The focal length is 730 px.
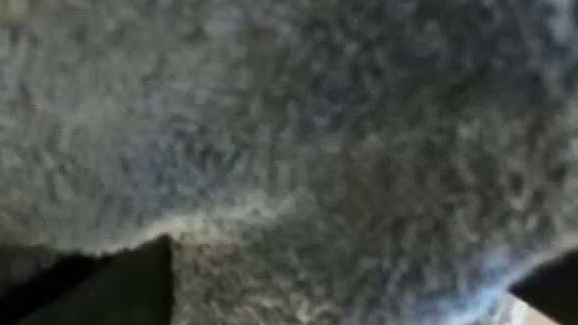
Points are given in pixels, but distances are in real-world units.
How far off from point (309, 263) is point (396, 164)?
2.3 cm

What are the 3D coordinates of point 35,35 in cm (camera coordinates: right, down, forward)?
(-3.4, -1.7, 9.3)

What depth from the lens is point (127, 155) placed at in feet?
0.364

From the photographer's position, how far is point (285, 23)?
10.7 centimetres

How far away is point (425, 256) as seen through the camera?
134 millimetres

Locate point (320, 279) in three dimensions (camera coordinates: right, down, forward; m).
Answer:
(0.005, 0.021, 0.134)

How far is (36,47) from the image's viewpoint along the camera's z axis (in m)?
0.094

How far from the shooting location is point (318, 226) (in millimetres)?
131

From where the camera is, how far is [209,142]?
11.5cm

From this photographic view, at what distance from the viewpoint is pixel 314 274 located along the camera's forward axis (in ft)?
0.438

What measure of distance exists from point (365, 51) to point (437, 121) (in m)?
0.020

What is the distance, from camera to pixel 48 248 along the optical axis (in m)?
0.114

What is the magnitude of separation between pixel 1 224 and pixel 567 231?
0.302 ft

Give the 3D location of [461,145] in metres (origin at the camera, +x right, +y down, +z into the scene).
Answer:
(0.028, -0.003, 0.125)

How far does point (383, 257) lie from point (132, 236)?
4.4cm

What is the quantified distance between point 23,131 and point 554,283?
9.3 centimetres

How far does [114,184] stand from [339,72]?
0.039m

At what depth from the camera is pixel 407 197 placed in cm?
12.9
